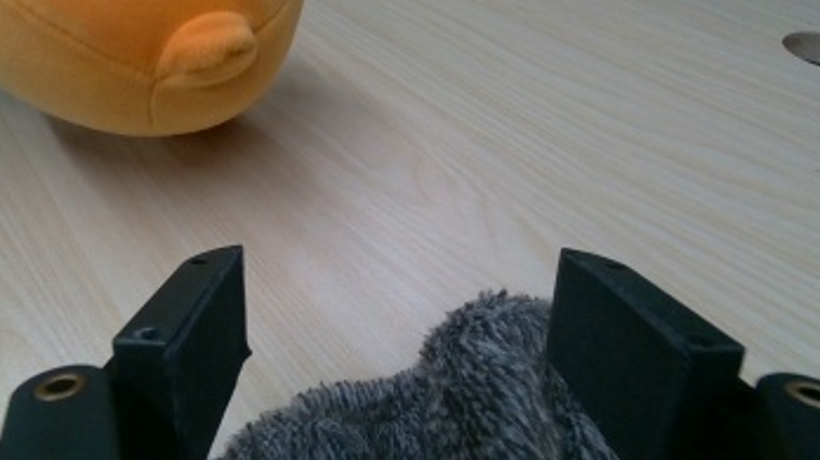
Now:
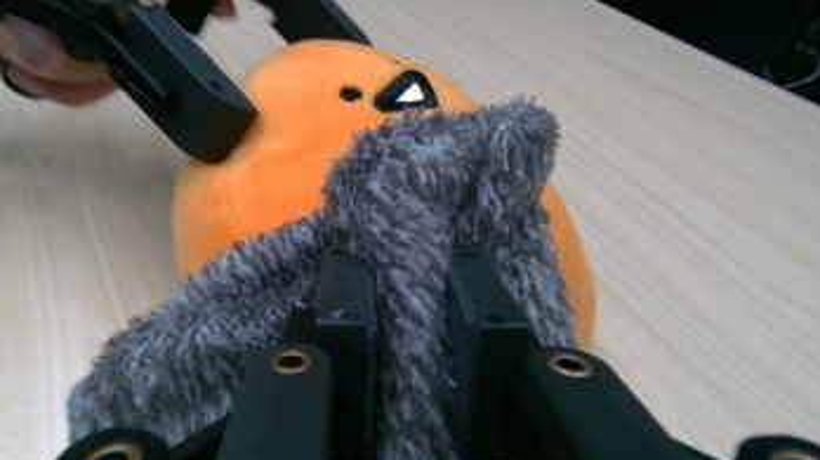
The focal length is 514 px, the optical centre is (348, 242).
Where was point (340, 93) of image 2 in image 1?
out of view
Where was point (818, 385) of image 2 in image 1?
[566, 124]
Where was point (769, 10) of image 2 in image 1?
out of view
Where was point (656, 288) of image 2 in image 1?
[446, 82]
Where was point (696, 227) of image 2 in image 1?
[490, 36]
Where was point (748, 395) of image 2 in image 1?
[508, 138]
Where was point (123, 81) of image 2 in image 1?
moved
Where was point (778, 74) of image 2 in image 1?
out of view
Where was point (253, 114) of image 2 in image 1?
out of view
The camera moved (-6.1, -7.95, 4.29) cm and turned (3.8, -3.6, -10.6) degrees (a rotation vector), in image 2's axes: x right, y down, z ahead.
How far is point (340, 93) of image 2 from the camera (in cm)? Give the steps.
Same point in image 1: out of view, so can't triangulate
Depth ≈ 13.9 cm
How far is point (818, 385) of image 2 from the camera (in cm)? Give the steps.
Same point in image 1: (566, 124)
Lens distortion: small
Without the rotation = (566, 124) rotated by (-3.8, 3.6, 10.6) degrees = (618, 202)
Shift in x = 618 − 818 = -200 px
Pixels from centre = 618 − 348 = 270 px
Depth = (focal length × move right − pixels from centre × move ahead) ÷ shift = (514 × (-6.1) − 270 × 4.29) ÷ (-200) = (-3135.4 − 1158.3) ÷ (-200) = -4293.7 ÷ (-200) = 21.5 cm
